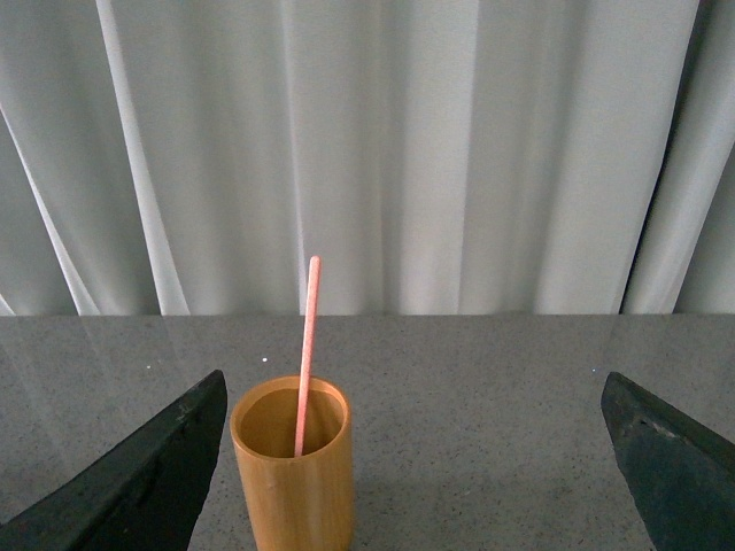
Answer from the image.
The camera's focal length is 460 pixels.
> In a straight line, how far is the holder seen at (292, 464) from the fingertips? Reply in plain English.
From the fingertips, the distance to the holder comes to 19.8 centimeters.
